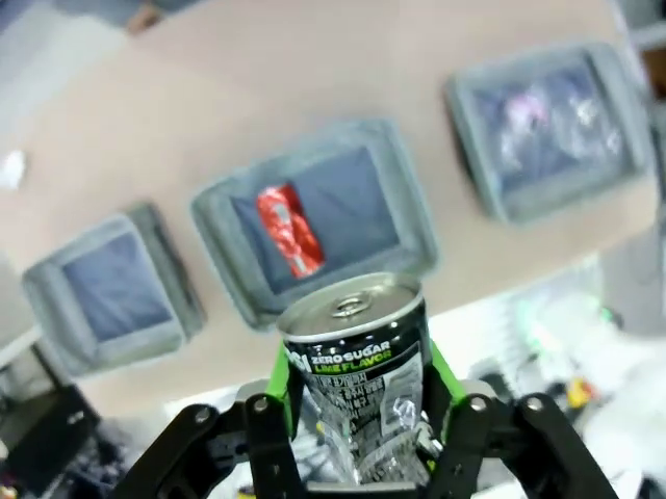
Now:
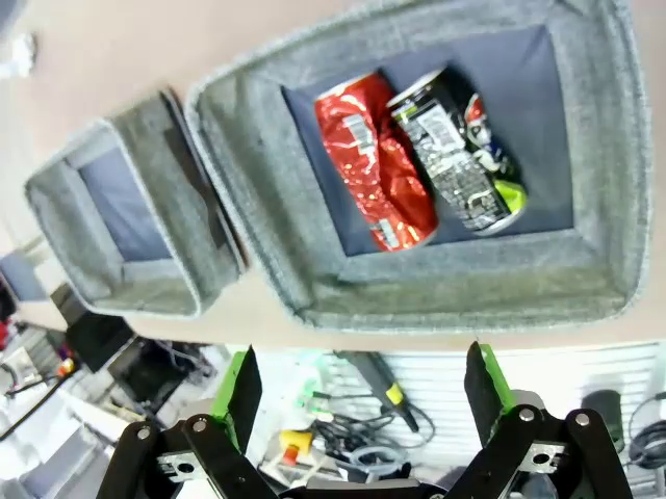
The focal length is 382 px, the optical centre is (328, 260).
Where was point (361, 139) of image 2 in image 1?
[283, 216]
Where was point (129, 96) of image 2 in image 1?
[126, 203]
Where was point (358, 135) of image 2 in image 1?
[281, 214]
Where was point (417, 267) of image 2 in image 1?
[318, 288]
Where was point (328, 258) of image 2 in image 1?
[264, 297]
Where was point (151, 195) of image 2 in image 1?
[154, 264]
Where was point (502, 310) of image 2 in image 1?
hidden
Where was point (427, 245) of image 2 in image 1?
[321, 273]
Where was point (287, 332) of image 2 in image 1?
[242, 357]
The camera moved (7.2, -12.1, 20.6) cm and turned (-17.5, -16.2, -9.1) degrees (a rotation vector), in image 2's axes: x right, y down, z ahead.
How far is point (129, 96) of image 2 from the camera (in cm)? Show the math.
Match in image 1: (126, 203)
Lens distortion: too large to triangulate
Depth by eye: about 32.1 cm
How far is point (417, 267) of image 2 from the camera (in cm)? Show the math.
Match in image 1: (318, 288)
Lens distortion: small
Without the rotation = (318, 288) rotated by (17.5, 16.2, 9.1) degrees = (435, 175)
Disparity in y = 175 - 267 = -92 px
Pixels from centre = 175 - 260 = -85 px
Depth = (focal length * move down - pixels from centre * move ahead) / disparity = (382 * (-12.1) - (-85) * 20.6) / (-92) = (-4622.2 - (-1751)) / (-92) = -2871.2 / (-92) = 31.2 cm
